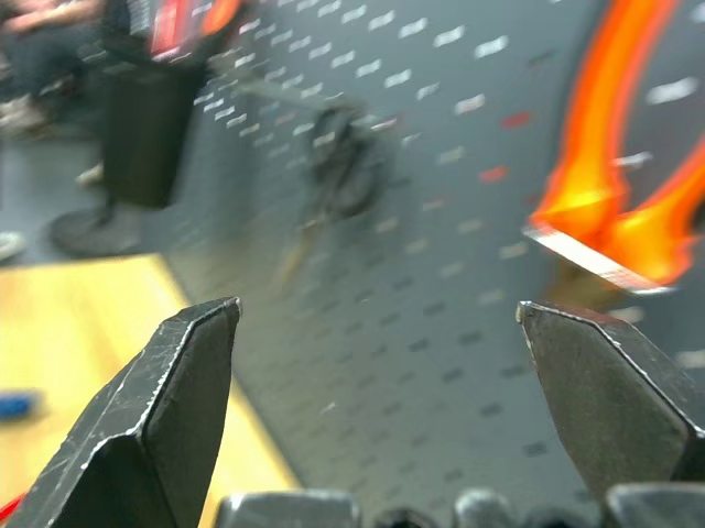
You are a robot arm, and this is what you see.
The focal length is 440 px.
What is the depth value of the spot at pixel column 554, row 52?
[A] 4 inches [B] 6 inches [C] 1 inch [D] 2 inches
[B]
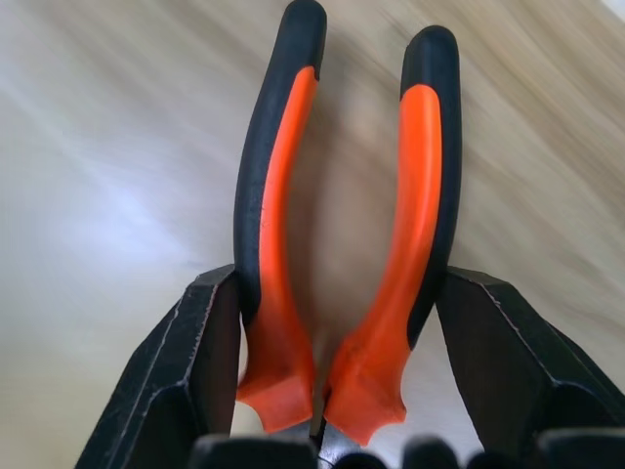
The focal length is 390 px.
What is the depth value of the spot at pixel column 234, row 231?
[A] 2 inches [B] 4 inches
[B]
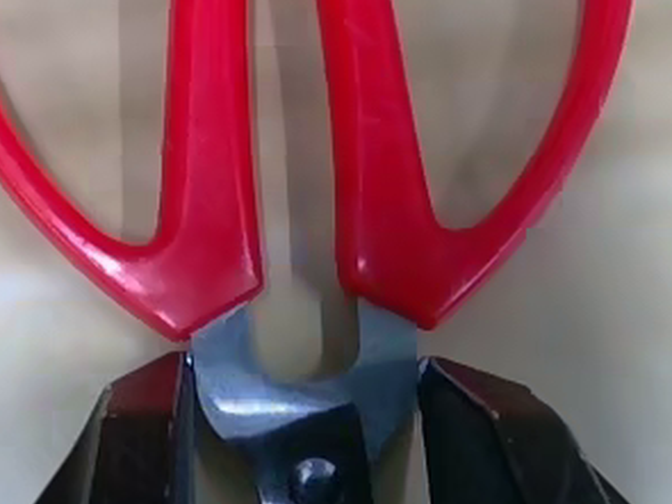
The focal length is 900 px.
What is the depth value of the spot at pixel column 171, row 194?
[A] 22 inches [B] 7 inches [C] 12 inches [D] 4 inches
[D]
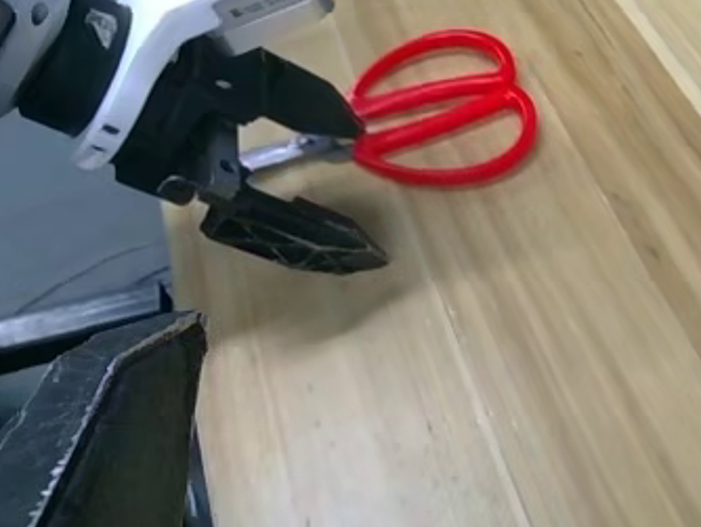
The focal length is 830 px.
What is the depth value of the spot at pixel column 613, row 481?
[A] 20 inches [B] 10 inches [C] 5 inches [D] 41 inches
[B]
